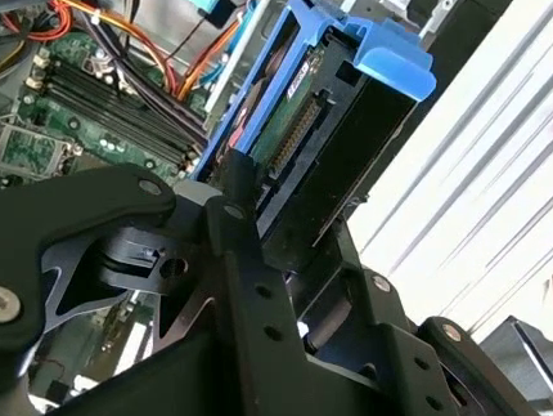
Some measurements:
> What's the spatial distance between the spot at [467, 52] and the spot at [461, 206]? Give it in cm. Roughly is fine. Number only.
25
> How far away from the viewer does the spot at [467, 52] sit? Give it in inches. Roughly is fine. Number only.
10
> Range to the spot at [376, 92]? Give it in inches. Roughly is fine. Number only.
5
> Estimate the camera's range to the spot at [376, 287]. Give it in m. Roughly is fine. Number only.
0.12
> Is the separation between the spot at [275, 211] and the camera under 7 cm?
no
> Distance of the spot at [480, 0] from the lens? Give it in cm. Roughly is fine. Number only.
25
